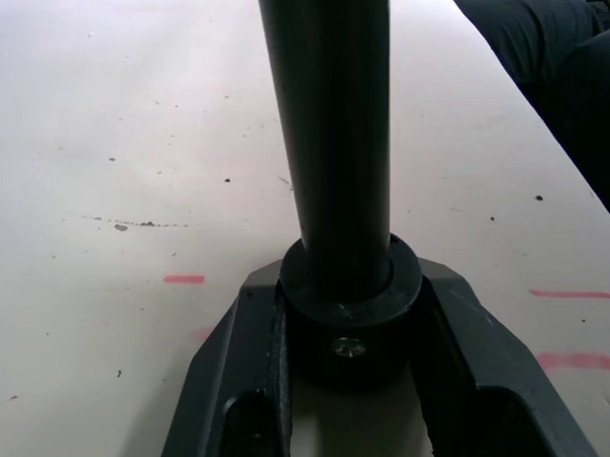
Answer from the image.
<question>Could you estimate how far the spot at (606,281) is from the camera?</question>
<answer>Depth: 4.3 inches.</answer>
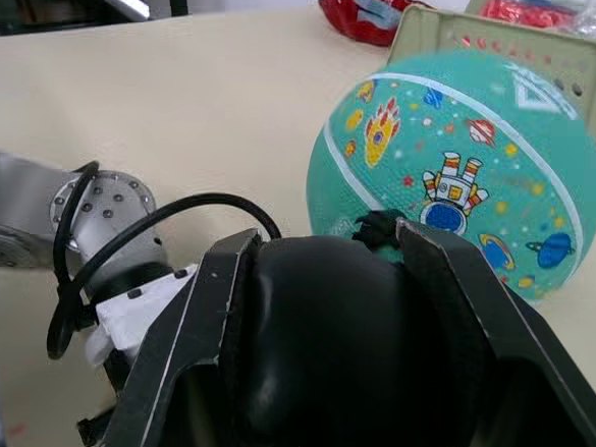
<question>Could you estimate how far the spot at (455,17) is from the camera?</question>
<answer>Depth: 19.2 inches.</answer>
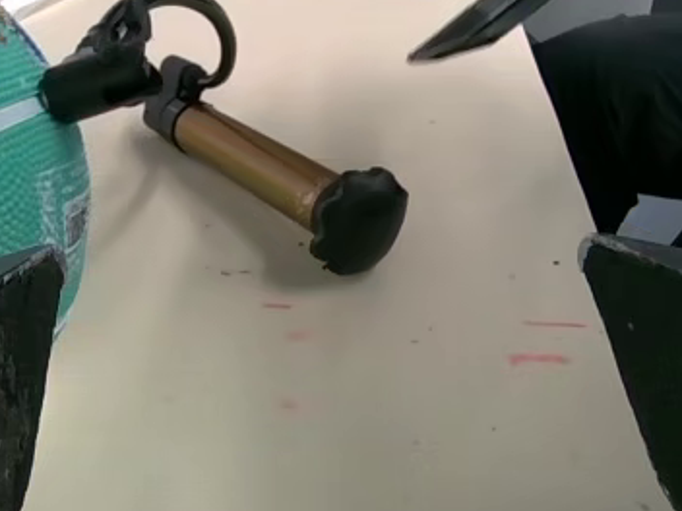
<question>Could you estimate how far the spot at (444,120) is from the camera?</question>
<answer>Depth: 17.8 inches.</answer>
